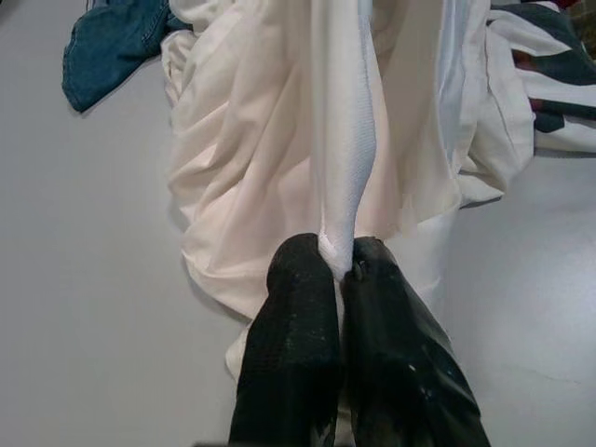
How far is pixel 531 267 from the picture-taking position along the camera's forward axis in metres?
0.229

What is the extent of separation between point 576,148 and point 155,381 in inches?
13.09

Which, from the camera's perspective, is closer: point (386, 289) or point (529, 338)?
point (386, 289)

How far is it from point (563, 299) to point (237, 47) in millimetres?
264

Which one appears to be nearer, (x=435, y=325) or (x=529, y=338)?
(x=435, y=325)

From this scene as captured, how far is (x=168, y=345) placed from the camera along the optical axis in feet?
0.925

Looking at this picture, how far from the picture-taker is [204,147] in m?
0.274

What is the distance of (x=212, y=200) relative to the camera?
0.893 ft

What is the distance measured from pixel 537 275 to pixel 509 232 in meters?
0.031

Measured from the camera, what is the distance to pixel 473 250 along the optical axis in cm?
24.4

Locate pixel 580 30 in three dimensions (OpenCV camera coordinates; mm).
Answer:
(211, -146, 280)

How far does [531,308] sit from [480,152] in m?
0.103

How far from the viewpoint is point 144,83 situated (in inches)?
17.05

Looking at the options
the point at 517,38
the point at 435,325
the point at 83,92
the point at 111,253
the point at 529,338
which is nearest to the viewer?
the point at 435,325

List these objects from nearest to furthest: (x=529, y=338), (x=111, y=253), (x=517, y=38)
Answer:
(x=529, y=338) < (x=517, y=38) < (x=111, y=253)

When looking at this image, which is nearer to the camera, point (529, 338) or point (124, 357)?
point (529, 338)

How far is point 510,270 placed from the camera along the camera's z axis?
232 millimetres

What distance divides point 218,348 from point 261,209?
0.105 metres

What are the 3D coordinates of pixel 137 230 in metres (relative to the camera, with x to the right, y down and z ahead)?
(-0.147, 0.006, 0.340)

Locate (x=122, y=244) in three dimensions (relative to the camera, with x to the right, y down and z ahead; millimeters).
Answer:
(-160, 18, 338)

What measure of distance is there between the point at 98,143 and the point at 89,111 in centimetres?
6.2

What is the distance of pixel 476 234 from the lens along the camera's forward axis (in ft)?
0.813

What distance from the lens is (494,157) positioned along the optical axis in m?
0.247
